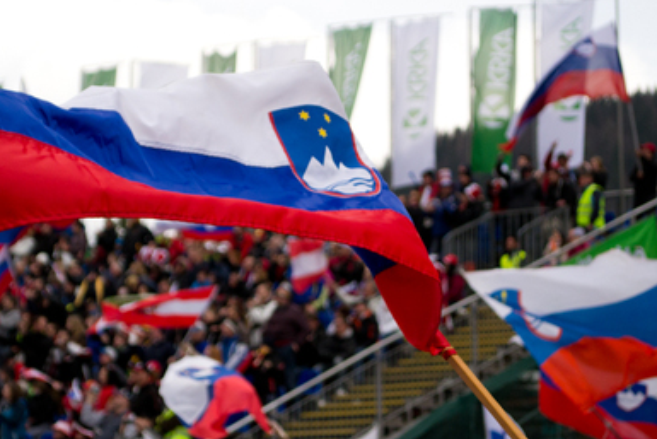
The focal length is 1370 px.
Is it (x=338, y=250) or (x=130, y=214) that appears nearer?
(x=130, y=214)

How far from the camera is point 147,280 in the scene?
2450cm

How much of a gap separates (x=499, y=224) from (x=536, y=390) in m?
4.46

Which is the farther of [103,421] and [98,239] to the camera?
[98,239]

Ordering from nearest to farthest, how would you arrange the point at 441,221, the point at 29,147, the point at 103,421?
the point at 29,147 → the point at 103,421 → the point at 441,221

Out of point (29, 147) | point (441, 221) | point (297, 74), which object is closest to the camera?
point (29, 147)

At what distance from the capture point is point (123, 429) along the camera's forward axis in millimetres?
18428

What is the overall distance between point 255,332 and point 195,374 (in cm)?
522

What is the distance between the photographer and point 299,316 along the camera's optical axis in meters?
19.9

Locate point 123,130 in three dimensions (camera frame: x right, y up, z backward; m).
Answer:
(-1.01, 0.44, -6.78)

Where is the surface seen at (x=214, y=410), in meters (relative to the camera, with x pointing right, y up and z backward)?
(-1.27, -2.12, -15.14)

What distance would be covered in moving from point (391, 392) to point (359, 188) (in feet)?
43.7

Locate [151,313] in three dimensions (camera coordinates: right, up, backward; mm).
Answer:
(-2662, -1407, -20461)

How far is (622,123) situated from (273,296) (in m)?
10.3

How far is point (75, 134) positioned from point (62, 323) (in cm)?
1765

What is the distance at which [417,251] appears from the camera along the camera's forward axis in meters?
6.81

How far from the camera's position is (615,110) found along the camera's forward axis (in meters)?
30.1

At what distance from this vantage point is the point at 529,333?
12087 mm

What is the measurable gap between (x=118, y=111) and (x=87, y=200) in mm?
708

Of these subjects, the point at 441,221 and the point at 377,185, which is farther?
the point at 441,221

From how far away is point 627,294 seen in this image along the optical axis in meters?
12.3

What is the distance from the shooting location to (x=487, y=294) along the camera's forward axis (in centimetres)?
1238

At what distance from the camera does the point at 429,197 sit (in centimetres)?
2431
